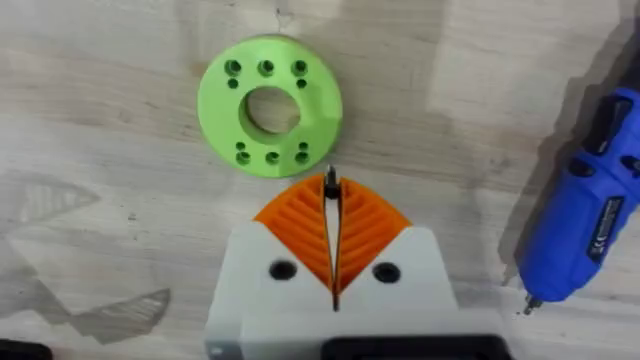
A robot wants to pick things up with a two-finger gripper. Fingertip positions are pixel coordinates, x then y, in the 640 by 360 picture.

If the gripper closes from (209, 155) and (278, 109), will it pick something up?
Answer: Yes

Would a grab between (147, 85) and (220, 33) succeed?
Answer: No

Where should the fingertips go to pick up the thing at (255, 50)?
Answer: [[190, 69], [270, 106]]

